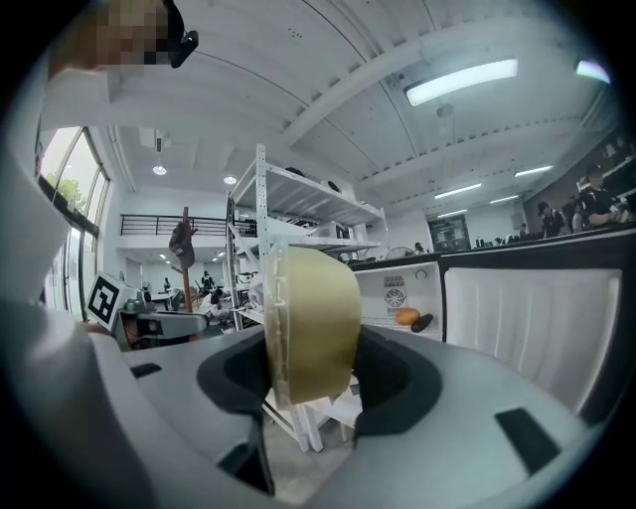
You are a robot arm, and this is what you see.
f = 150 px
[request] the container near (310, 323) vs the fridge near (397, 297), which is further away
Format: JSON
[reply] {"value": "fridge"}
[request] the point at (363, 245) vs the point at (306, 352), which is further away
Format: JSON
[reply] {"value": "point at (363, 245)"}
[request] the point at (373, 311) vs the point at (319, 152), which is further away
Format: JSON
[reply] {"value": "point at (319, 152)"}
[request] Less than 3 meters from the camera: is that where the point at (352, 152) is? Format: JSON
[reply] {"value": true}
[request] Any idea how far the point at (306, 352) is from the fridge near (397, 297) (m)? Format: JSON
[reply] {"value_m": 0.67}
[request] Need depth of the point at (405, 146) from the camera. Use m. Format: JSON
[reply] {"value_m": 1.90}
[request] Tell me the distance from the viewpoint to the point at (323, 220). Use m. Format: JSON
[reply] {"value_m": 1.95}
